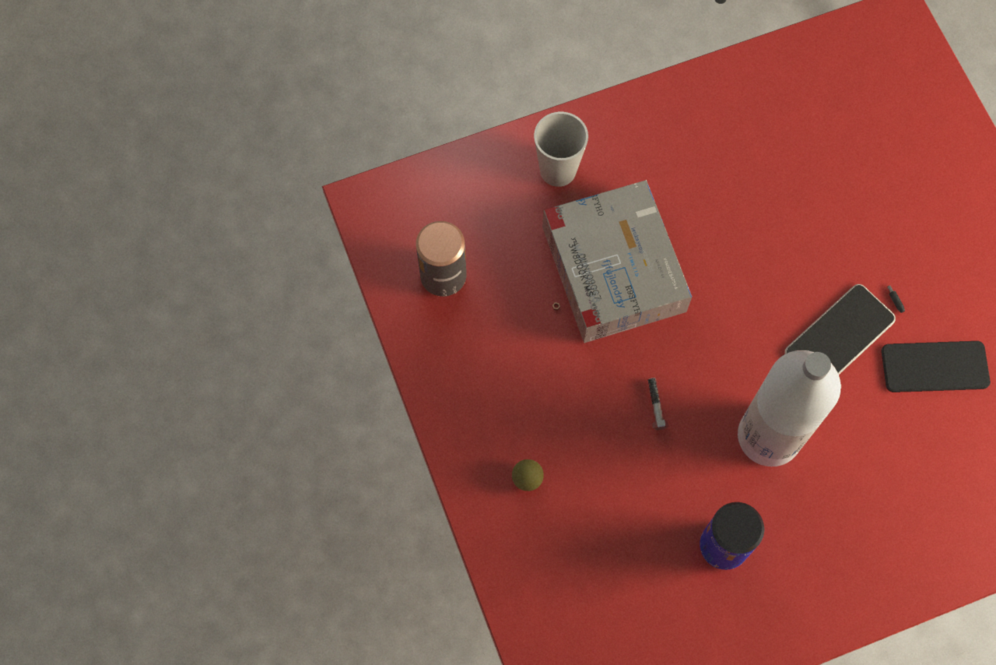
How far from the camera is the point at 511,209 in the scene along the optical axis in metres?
2.057

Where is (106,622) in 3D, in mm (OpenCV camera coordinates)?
(-759, 562, 2743)

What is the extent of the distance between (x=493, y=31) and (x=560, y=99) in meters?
0.227

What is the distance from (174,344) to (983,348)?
5.426 ft

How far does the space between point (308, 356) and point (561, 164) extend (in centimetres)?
109.8

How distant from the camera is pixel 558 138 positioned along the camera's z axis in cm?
204.5

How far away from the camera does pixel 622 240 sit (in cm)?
197.4

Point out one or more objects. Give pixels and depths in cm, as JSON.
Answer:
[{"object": "phone", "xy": [846, 328], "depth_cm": 198.7}]

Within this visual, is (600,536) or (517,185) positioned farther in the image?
(517,185)

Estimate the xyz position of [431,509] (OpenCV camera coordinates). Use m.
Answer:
(-0.132, 0.352, 2.818)

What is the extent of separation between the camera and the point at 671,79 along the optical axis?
2129 mm

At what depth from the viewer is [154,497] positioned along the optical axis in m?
2.826

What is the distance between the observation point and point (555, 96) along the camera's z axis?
312.9 centimetres

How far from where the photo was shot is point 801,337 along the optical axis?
6.503 feet

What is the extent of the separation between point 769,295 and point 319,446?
1.166 metres

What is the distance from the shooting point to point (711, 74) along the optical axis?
213.2 cm
